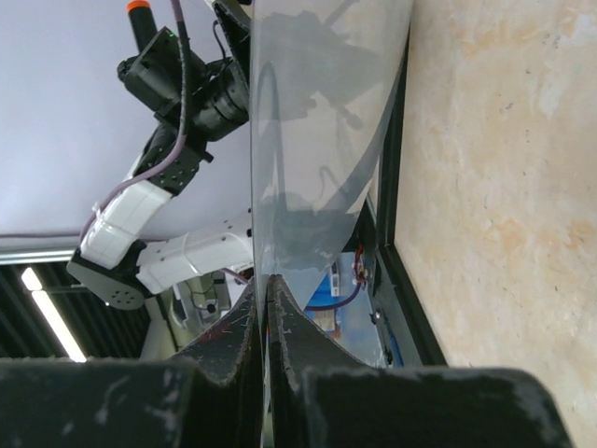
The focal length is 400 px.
- sensor-to-spot at pixel (x=522, y=208) distance: 18.8 cm
- the spot at pixel (x=432, y=172) depth value: 30.1 cm
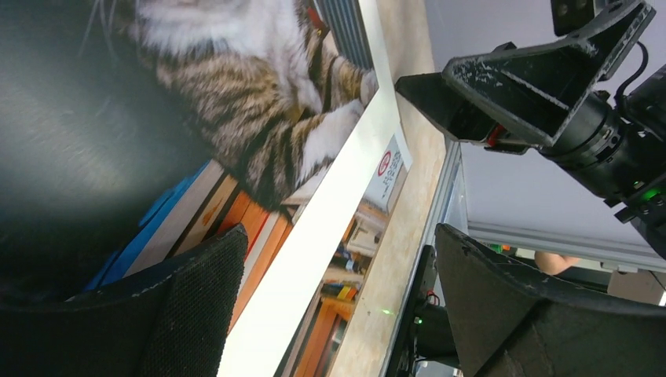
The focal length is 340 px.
- sensor-to-spot at pixel (x=308, y=180) distance: 19.4 cm
- the spot at pixel (x=140, y=159) depth value: 10.9 cm
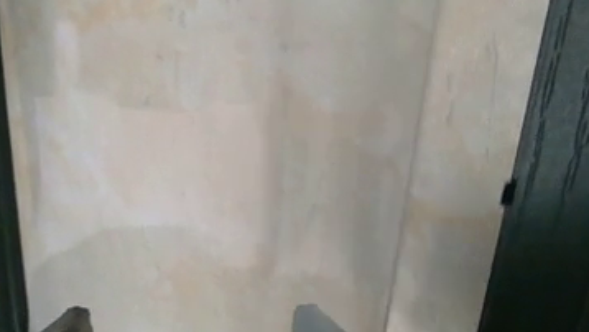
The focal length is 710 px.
- sensor-to-spot at pixel (x=142, y=232) distance: 25.2 cm
- the spot at pixel (x=463, y=58) depth value: 13.1 cm
